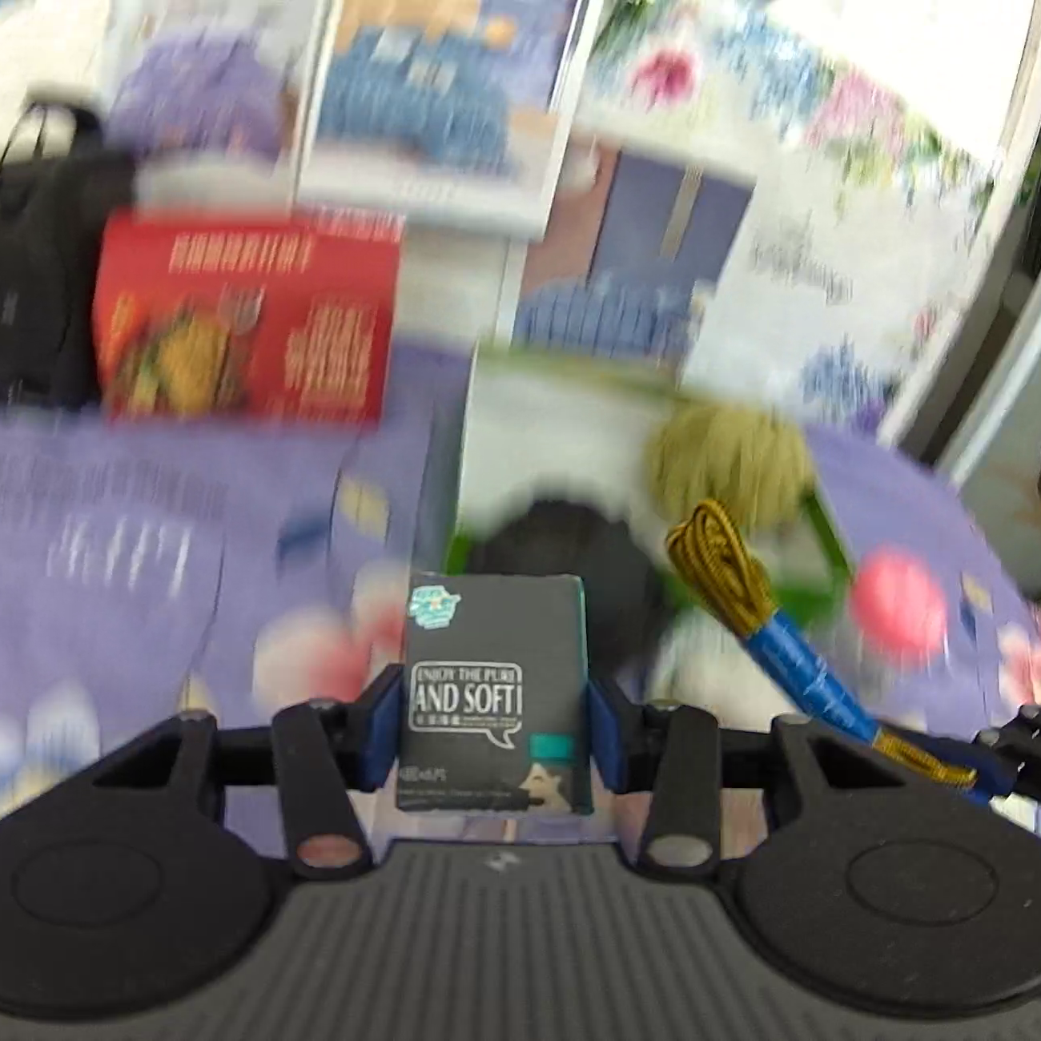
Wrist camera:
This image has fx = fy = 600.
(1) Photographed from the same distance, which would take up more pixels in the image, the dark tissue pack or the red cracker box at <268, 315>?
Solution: The red cracker box.
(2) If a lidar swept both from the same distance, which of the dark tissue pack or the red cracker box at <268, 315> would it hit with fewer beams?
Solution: The dark tissue pack.
